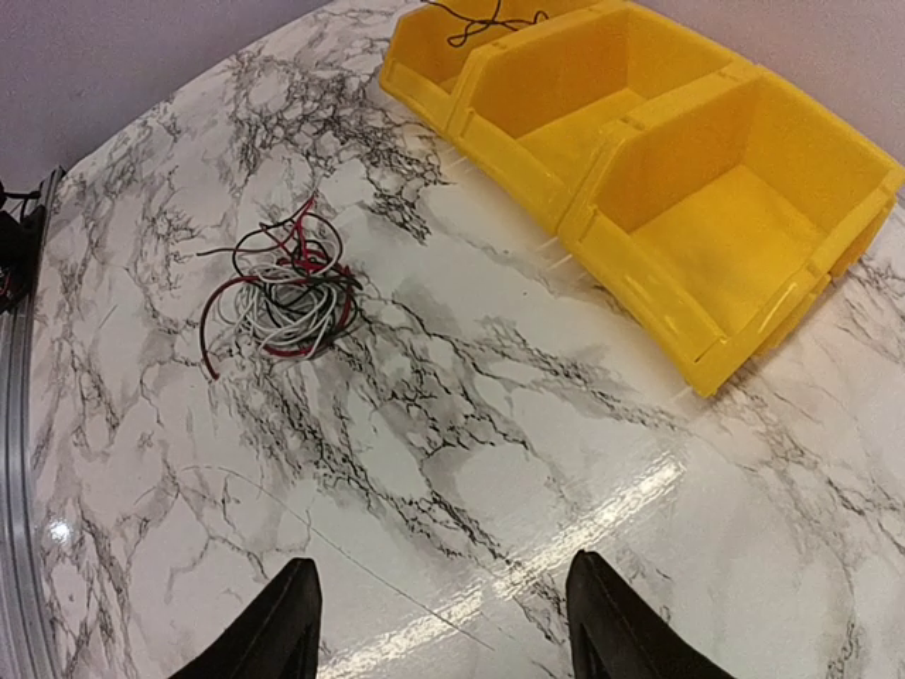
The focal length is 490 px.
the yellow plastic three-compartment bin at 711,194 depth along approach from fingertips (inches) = 9
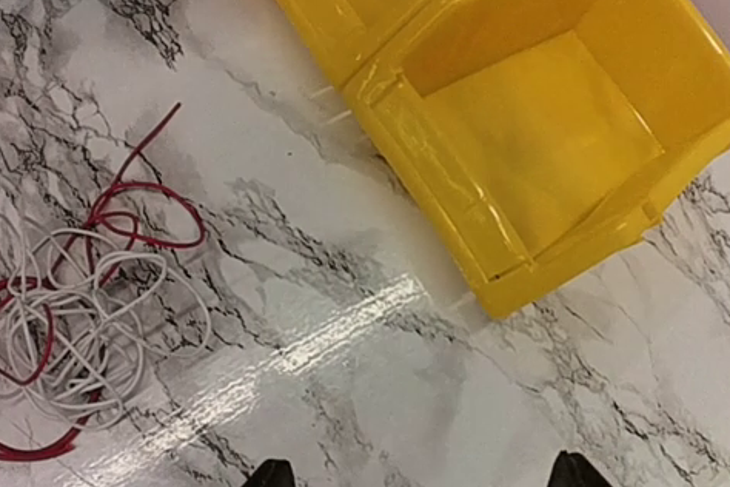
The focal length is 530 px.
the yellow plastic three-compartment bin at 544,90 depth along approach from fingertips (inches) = 9
